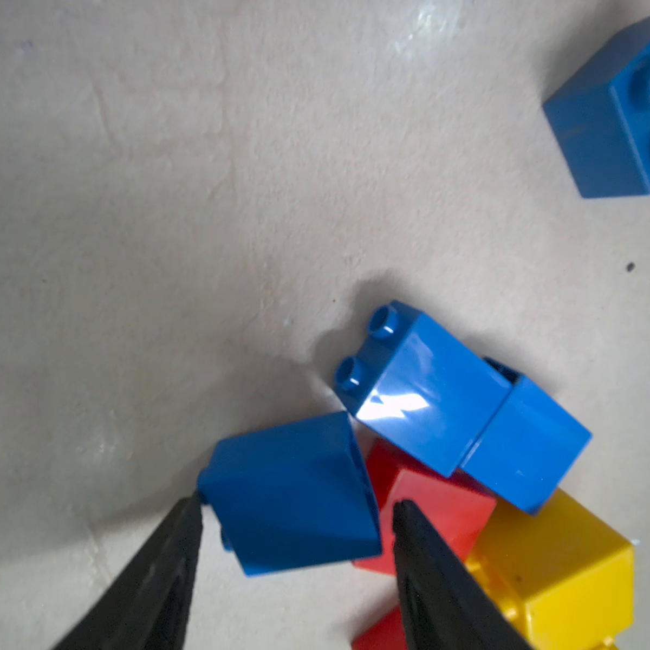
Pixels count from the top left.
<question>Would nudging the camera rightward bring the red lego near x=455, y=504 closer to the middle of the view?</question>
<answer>yes</answer>
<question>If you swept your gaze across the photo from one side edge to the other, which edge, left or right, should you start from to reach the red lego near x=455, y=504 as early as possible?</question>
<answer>right</answer>
